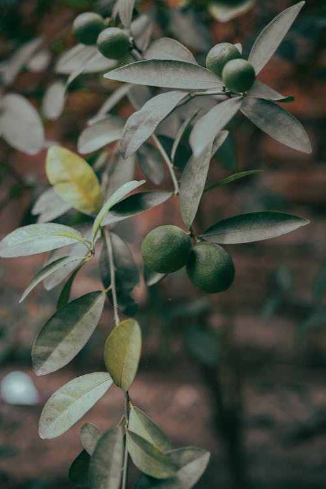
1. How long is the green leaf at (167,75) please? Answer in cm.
The true length of the green leaf at (167,75), not its pixel size, is 6 cm.
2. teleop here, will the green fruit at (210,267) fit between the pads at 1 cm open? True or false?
False.
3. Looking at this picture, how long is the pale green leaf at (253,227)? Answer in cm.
Taking its longest dimension, the pale green leaf at (253,227) measures about 6 cm.
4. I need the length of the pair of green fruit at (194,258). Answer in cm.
A ruler laid along the pair of green fruit at (194,258) would read about 5 cm.
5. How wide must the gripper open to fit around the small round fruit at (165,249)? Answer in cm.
In reality, the small round fruit at (165,249) is 3 cm wide.
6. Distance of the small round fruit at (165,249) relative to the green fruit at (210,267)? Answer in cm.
Taking depth into account, the green fruit at (210,267) and the small round fruit at (165,249) are 3 cm apart.
